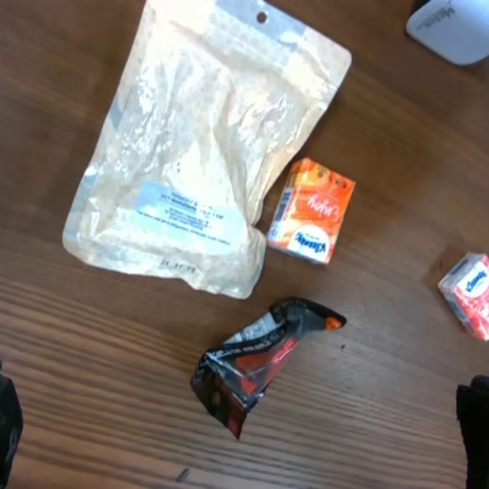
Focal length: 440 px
Move the end effector until it points at the scanner at (466, 25) — how far in each direction, sideways and vertical? Answer: right by 195 millimeters, up by 77 millimeters
Please say if the white pouch at (196, 150) is on the left or right of the tool. Answer: left
